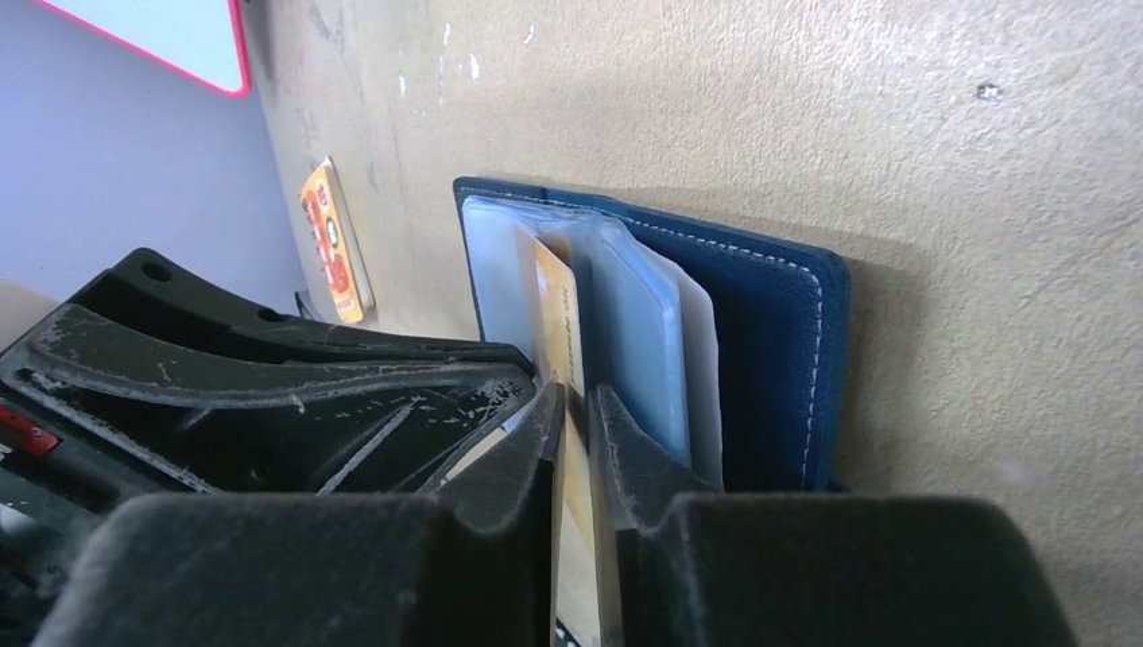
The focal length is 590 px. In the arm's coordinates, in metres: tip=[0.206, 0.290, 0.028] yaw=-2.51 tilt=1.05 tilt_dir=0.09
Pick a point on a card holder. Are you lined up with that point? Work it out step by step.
Card holder: pixel (775, 282)
Where the gripper would land, going straight down: (636, 372)
Error right in the picture ~ 0.045 m
Error up in the picture ~ 0.040 m
Picture right, in the arm's axes = (cos(yaw), sin(yaw)) = (cos(-2.51), sin(-2.51)) = (-0.807, -0.590)
Picture up, in the arm's axes = (-sin(yaw), cos(yaw)) = (0.590, -0.807)
Move = error right * picture right + error up * picture up = 0.045 * (-0.807, -0.590) + 0.040 * (0.590, -0.807) = (-0.013, -0.059) m
Goal = tip + move = (0.206, 0.290) + (-0.013, -0.059) = (0.193, 0.231) m
Length of the move = sqrt((-0.013)**2 + (-0.059)**2) = 0.060 m
Lined up (within 0.02 m)? 0.060 >= 0.02, so no
